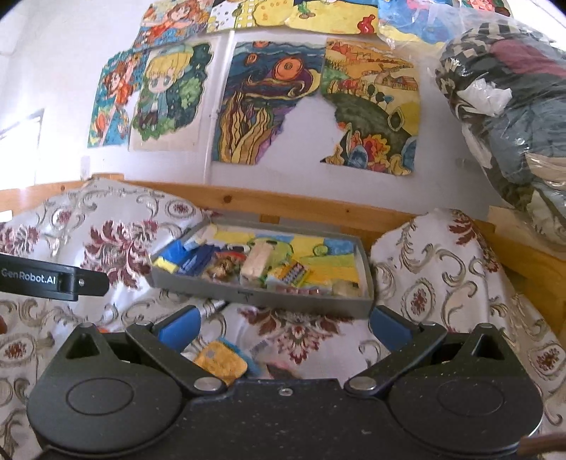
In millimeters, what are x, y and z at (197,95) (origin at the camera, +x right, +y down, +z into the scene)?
(-255, -424, 641)

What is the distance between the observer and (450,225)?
404 mm

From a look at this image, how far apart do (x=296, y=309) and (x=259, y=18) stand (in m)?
0.768

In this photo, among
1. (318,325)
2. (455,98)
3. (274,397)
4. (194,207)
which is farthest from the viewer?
(194,207)

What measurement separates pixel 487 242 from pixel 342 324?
1.050 ft

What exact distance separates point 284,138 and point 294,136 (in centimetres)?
2.8

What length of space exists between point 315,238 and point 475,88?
46.7 cm

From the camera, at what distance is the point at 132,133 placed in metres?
0.693

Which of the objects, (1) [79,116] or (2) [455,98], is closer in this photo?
(2) [455,98]

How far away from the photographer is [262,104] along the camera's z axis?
2.051ft

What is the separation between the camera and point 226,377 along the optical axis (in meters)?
0.277

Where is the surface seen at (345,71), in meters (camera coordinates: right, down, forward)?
(0.153, -0.450, 0.572)

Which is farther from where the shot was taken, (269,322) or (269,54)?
(269,54)

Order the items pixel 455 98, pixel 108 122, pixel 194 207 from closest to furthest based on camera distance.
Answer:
1. pixel 455 98
2. pixel 194 207
3. pixel 108 122

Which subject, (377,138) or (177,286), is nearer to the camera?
(177,286)

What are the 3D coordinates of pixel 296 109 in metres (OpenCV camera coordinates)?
(0.027, -0.344, 0.616)

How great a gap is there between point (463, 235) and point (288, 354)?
0.334 metres

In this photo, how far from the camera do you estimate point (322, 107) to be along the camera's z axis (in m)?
0.605

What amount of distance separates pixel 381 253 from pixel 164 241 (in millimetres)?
411

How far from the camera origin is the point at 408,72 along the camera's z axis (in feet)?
1.787

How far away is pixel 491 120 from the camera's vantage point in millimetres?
324

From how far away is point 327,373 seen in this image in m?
0.288

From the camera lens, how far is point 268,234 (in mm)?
602
